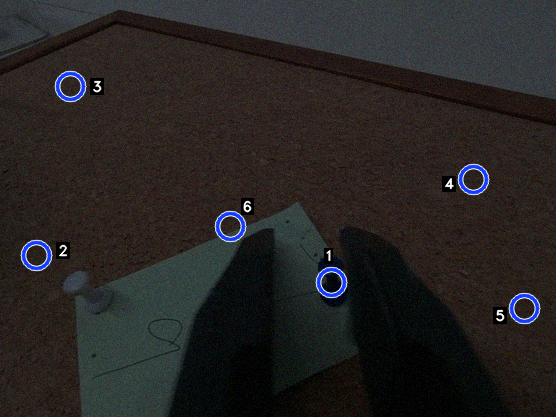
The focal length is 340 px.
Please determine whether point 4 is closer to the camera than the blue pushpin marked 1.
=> No
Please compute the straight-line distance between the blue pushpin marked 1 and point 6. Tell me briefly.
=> A straight line from the blue pushpin marked 1 to point 6 would be 41 millimeters long.
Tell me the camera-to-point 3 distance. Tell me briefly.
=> In camera coordinates, point 3 has a depth of 196 millimeters.
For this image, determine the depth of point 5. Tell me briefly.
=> From where the picture was taken, point 5 is about 90 millimeters away.
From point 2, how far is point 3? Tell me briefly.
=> The estimated distance from point 3 to point 2 is 126 millimeters.
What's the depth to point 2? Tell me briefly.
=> Point 2 has a depth from the camera of 113 millimeters.
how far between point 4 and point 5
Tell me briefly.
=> The estimated distance from point 5 to point 4 is 50 millimeters.
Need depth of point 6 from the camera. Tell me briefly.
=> In camera coordinates, point 6 has a depth of 116 millimeters.
